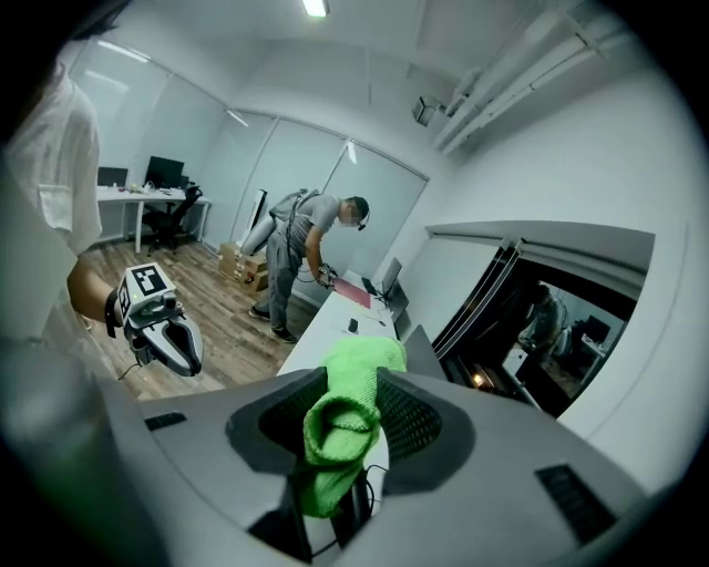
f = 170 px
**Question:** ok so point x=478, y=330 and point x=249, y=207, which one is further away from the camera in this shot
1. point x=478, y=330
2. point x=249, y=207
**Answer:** 2

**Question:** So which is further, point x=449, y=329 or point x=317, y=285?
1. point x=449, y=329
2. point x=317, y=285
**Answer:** 2

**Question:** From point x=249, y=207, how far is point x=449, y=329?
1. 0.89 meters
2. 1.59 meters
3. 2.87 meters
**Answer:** 3

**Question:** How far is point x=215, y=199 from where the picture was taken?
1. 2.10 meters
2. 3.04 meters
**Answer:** 1

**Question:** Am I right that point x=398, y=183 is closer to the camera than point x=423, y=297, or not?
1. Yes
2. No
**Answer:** 2

